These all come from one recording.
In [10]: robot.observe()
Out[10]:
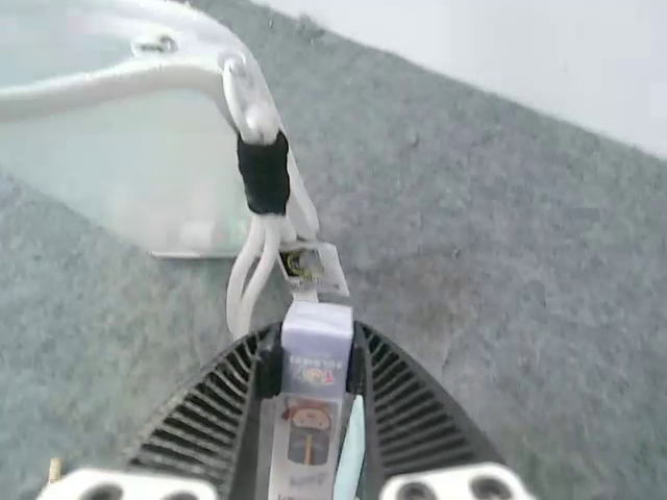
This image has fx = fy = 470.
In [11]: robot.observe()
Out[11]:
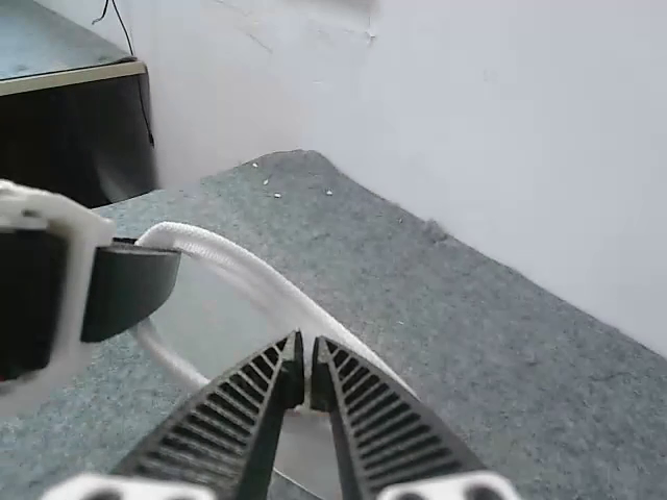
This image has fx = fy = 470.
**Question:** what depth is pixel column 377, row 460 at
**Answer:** Looks like 86 millimetres.

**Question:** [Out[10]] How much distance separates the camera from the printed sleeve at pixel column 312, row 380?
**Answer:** It's 121 millimetres away.

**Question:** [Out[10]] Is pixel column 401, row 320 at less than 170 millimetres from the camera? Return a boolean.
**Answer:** False

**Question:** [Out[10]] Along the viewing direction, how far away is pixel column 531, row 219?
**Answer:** About 339 millimetres.

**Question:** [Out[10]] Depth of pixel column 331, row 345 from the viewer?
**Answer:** 119 millimetres, roughly.

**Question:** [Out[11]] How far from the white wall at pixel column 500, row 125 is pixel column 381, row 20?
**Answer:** My estimate is 191 millimetres.

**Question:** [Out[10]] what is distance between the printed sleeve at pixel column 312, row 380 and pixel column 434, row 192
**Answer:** Estimated: 260 millimetres.

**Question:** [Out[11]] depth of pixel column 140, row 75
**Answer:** About 1021 millimetres.

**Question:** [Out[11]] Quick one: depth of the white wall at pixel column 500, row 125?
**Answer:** It's about 460 millimetres away.

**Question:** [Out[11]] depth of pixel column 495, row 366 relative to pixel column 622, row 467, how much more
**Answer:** Depth difference is 60 millimetres.

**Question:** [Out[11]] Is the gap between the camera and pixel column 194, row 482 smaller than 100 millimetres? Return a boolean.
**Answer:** True

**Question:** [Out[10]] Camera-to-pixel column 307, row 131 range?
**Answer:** Roughly 400 millimetres.

